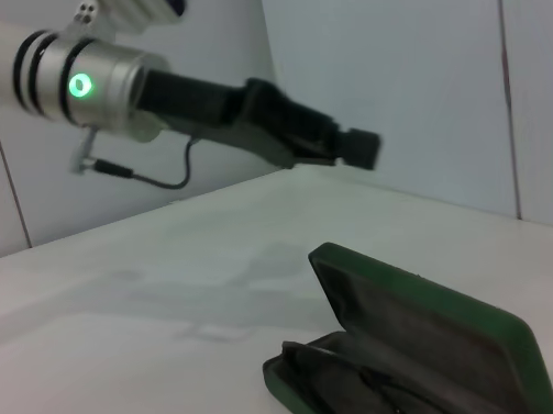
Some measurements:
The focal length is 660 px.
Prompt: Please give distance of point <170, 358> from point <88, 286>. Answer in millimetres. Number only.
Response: 197

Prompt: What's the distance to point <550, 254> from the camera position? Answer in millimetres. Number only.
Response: 540

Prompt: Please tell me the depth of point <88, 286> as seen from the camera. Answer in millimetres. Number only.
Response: 648

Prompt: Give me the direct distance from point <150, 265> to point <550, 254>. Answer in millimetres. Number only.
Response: 370

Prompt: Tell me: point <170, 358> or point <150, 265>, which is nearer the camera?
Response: point <170, 358>

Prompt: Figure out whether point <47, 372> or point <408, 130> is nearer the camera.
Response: point <47, 372>

